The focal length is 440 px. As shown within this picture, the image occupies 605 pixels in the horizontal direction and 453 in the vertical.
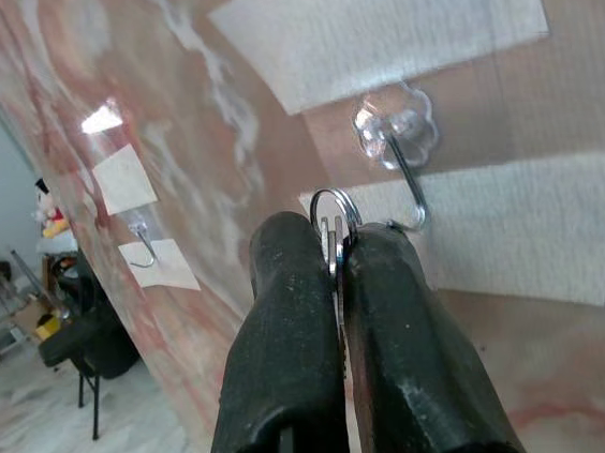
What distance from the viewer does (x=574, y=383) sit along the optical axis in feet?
0.352

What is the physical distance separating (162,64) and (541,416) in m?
0.180

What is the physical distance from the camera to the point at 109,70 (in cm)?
21.0

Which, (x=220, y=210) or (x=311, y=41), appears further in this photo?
(x=220, y=210)

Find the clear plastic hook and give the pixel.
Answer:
[390, 125]

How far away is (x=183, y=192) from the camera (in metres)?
0.213

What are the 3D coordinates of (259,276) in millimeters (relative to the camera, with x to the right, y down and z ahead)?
(-9, 10, 88)

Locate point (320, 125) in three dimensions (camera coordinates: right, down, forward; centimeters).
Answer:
(0.5, -3.0, 12.8)

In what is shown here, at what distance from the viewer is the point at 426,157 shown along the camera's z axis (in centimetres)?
10.7

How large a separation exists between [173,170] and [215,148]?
4.5 centimetres

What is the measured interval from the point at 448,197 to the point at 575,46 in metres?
0.042

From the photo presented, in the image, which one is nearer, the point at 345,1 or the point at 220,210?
the point at 345,1

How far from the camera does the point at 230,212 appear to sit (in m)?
0.190

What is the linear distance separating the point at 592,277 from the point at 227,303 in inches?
7.04

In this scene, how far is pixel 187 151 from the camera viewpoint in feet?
0.630

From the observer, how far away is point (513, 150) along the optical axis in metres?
0.092

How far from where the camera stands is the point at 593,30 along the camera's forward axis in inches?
2.88

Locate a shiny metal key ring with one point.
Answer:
[330, 207]

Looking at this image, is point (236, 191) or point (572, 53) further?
point (236, 191)
